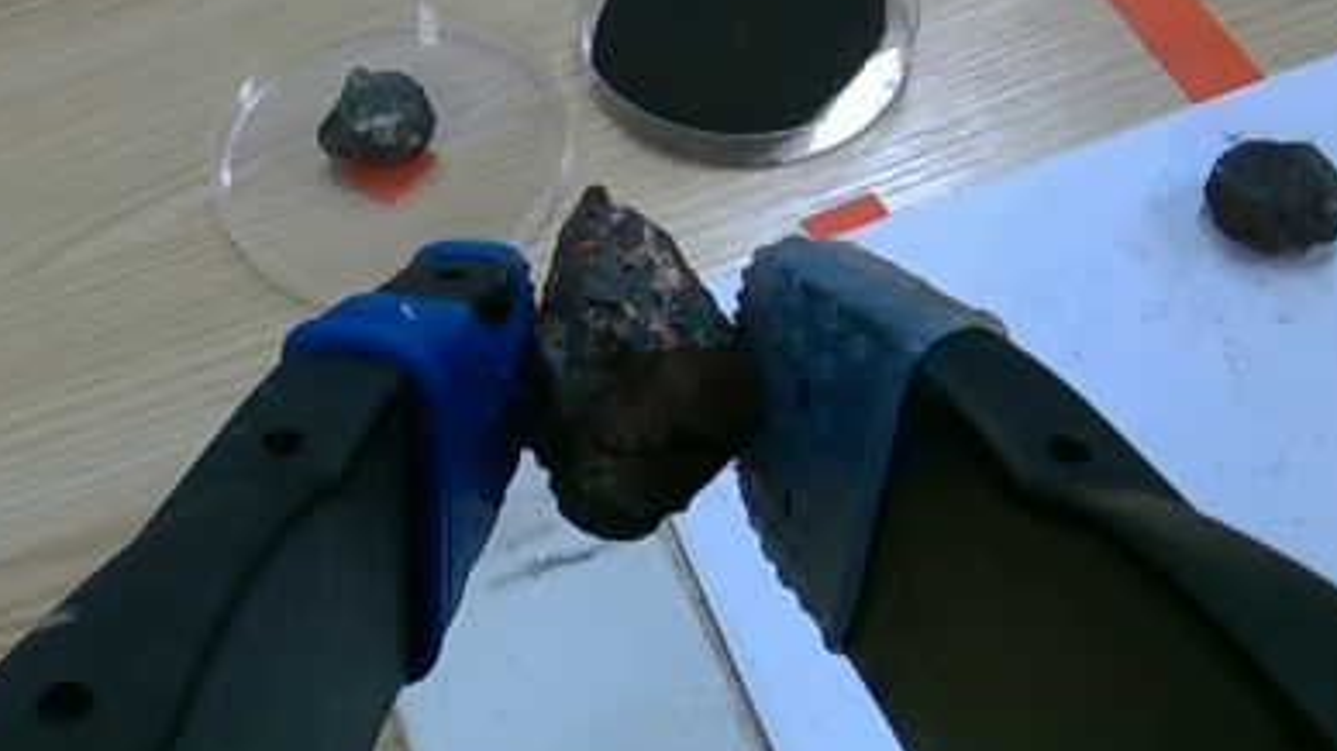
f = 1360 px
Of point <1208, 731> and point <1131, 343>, point <1131, 343> is lower.
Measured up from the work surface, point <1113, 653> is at 178 millimeters.
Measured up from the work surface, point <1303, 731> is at 191 millimeters.
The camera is 270 millimeters above the work surface.
